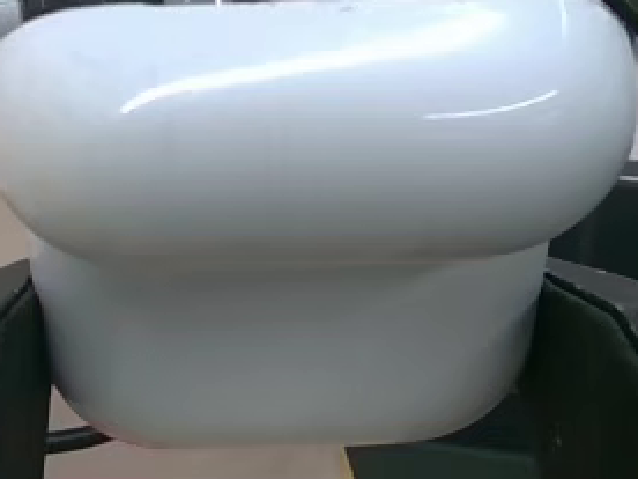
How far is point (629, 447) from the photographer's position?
2.99 inches

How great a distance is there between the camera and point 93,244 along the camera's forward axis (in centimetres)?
7.4

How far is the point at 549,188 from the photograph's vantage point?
0.246ft

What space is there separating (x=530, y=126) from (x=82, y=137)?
0.114 ft

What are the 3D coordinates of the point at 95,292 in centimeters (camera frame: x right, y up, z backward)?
(-2.1, -0.5, -8.4)

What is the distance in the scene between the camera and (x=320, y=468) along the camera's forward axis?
14.50 inches

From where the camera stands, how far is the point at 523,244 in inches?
3.12

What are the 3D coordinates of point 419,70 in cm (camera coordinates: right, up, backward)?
(0.8, 1.3, -7.3)

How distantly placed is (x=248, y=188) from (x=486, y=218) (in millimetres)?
19

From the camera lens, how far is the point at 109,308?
0.09 meters

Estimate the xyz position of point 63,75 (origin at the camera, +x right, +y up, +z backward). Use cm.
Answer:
(-2.0, 1.3, -7.1)

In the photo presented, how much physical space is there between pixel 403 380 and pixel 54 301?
1.39 inches

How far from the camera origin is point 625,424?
0.08 m

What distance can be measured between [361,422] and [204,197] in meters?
0.03

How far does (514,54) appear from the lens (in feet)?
0.24

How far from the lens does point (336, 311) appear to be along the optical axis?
0.09m
